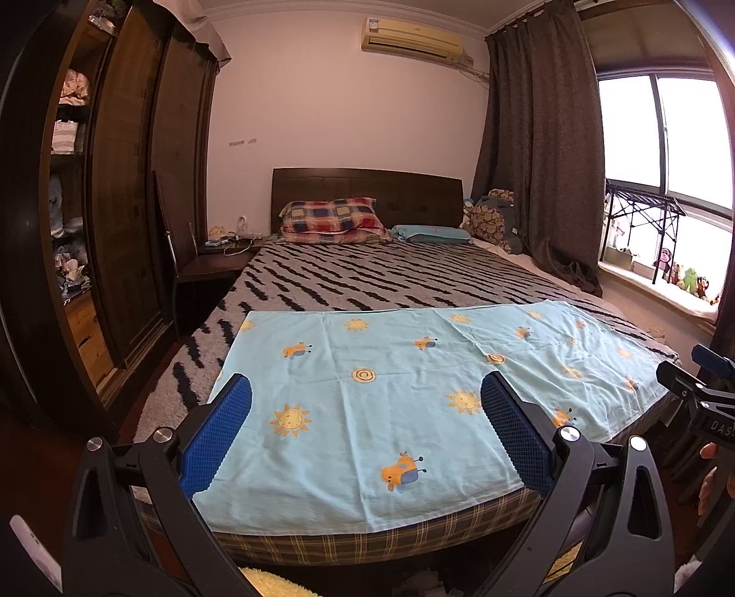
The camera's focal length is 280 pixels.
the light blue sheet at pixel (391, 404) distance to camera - 43 cm
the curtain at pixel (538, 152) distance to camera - 136 cm
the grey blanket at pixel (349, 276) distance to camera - 112 cm
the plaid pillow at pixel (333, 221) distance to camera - 169 cm
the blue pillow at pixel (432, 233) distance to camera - 182 cm
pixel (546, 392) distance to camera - 42 cm
